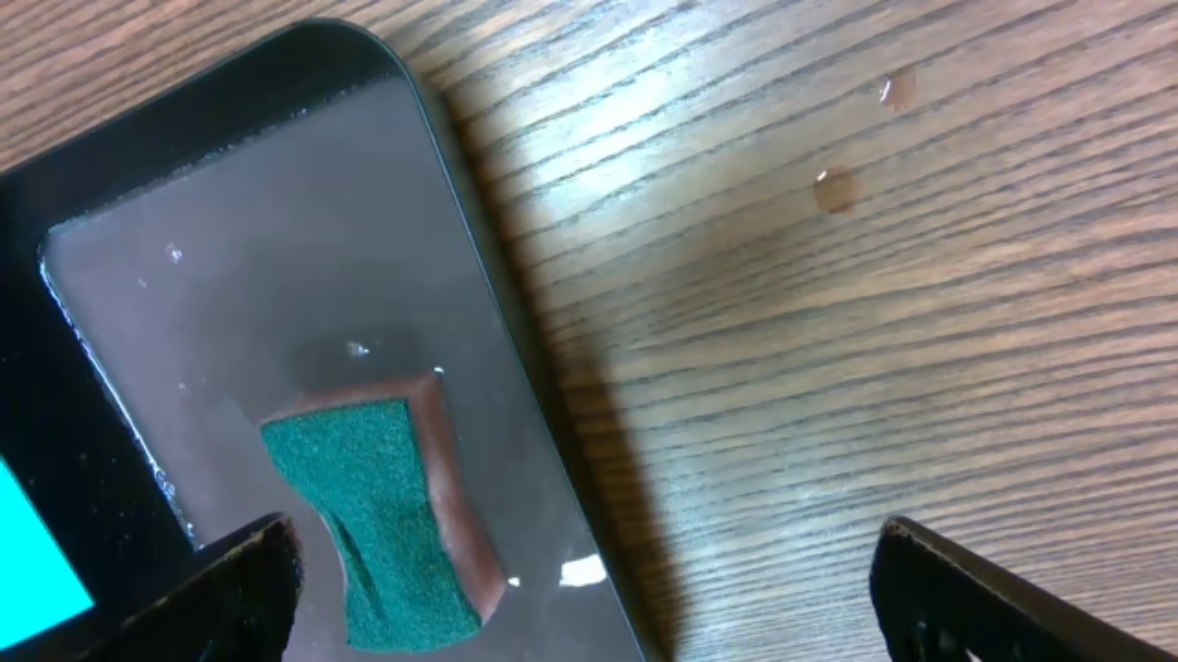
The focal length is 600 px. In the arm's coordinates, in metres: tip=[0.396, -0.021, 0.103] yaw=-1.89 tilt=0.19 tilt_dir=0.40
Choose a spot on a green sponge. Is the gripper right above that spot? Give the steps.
Green sponge: at (341, 449)
Spot straight below the gripper: (627, 343)
Offset right in the picture ~ -0.090 m
Offset up in the picture ~ -0.032 m
Picture right, in the arm's axes = (cos(yaw), sin(yaw)) = (cos(-1.89), sin(-1.89)) = (-0.314, -0.949)
Picture up, in the arm's axes = (-sin(yaw), cos(yaw)) = (0.949, -0.314)
Move = offset right * picture right + offset up * picture up = -0.090 * (-0.314, -0.949) + (-0.032) * (0.949, -0.314) = (-0.002, 0.095) m
New position = tip + move = (0.396, -0.021) + (-0.002, 0.095) = (0.394, 0.074) m
Distance to move = sqrt((-0.002)**2 + 0.095**2) = 0.095 m
Lined up (within 0.02 m)? 0.095 >= 0.02, so no
